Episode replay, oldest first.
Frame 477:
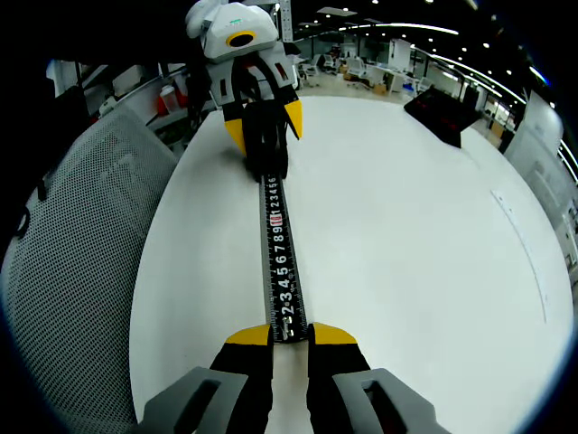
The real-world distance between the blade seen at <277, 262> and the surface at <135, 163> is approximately 26.2 centimetres.
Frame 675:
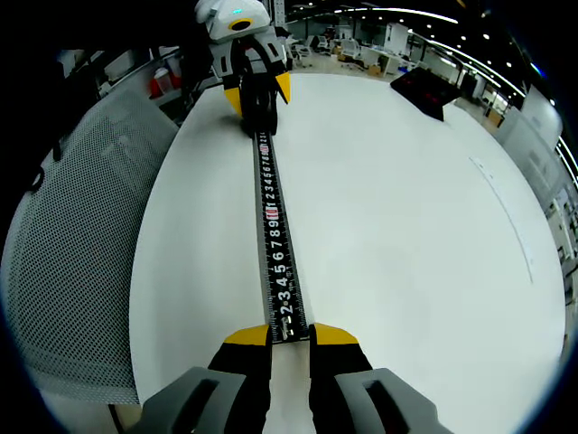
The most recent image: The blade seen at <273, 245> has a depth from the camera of 14.9 centimetres.
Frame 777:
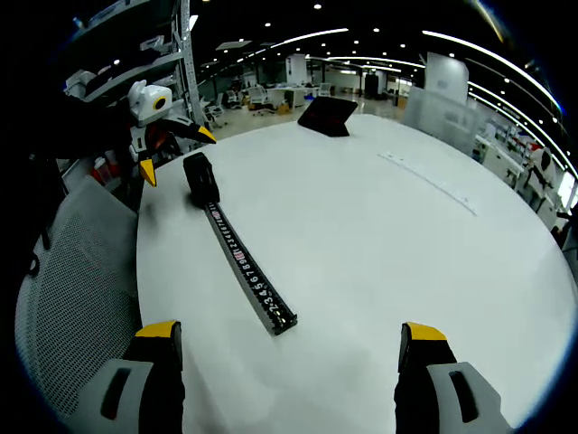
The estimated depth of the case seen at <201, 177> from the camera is 28.2 centimetres.
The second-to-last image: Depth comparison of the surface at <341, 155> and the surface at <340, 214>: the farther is the surface at <341, 155>.
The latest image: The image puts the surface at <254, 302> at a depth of 18.5 centimetres.
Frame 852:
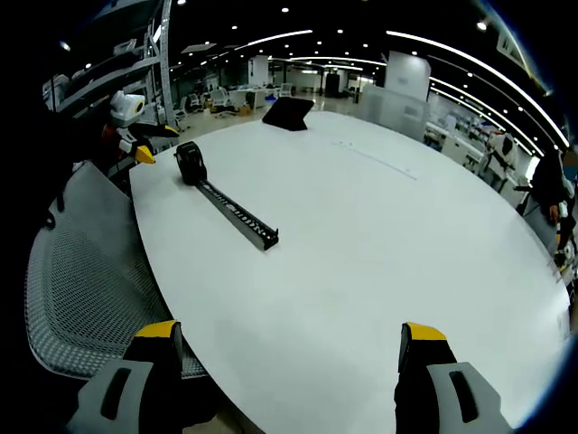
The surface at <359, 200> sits 33.8 centimetres from the camera.
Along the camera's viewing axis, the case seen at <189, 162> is 33.6 centimetres out.
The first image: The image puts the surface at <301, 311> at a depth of 12.1 centimetres.
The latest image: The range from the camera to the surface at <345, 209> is 31.6 centimetres.
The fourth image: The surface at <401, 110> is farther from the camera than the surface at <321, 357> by 72.9 centimetres.
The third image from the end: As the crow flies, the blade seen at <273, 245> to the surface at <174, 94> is 129.0 centimetres.
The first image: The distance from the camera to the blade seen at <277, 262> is 14.7 centimetres.
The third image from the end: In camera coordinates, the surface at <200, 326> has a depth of 12.2 centimetres.
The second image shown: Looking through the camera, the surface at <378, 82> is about 43.3 centimetres away.
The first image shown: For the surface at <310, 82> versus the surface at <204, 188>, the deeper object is the surface at <310, 82>.
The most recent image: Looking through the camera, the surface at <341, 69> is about 435.7 centimetres away.
